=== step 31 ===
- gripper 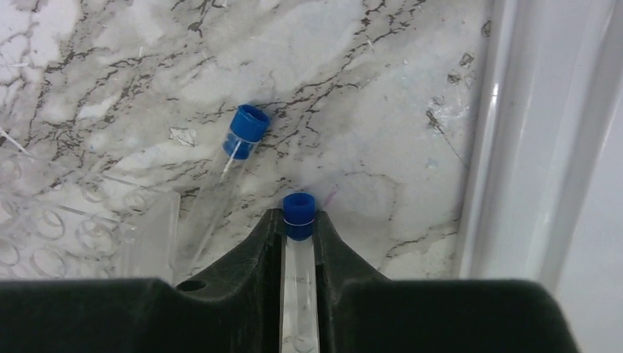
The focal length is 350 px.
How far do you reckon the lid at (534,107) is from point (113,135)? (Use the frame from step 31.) 15.9 cm.
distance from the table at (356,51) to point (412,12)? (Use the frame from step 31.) 2.2 cm.
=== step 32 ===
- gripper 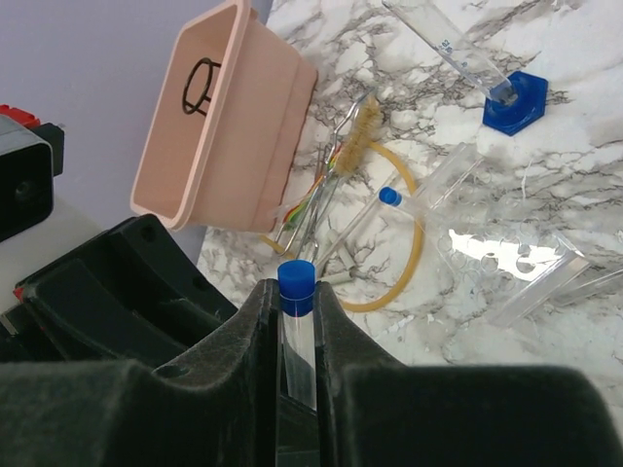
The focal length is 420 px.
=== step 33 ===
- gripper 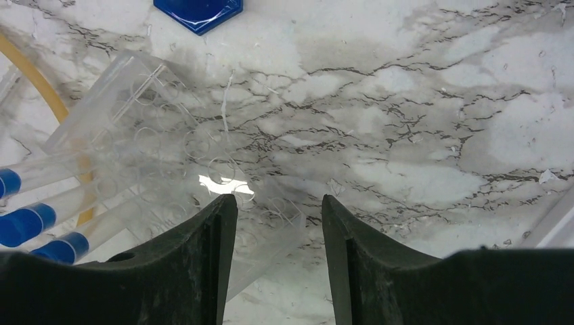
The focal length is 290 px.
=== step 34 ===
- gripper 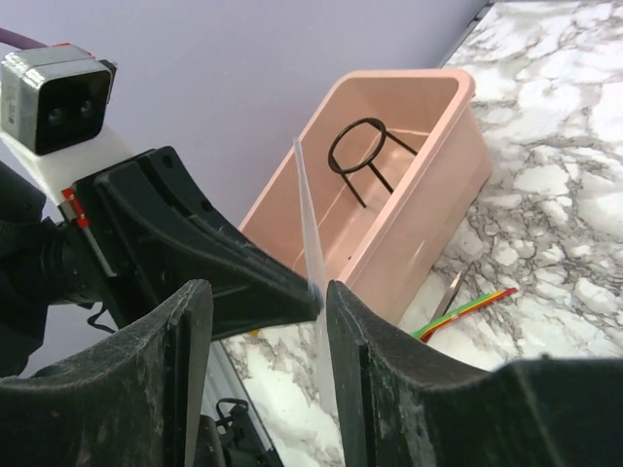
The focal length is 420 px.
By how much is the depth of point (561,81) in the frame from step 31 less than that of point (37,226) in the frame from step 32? 6.9 cm.
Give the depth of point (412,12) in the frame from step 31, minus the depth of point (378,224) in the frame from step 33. -6.7 cm.
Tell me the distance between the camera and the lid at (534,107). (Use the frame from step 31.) 11.3 cm.
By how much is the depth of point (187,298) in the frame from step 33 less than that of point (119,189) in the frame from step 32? 62.9 cm.
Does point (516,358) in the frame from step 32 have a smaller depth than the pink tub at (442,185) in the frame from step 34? Yes.
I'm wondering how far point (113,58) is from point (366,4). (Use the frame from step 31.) 9.7 cm.
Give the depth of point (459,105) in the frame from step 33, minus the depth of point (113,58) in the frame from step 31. 3.2 cm.
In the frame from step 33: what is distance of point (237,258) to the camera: 19.9 cm.
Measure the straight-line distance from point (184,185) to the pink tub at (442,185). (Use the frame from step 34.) 31.3 cm.
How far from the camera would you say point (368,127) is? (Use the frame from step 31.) 13.5 cm.
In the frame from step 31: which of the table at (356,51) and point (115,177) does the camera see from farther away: Point (115,177).
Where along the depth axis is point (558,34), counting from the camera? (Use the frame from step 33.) 15.5 cm.
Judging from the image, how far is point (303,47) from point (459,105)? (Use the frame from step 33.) 9.5 cm.
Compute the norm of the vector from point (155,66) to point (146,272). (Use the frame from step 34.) 41.9 cm.
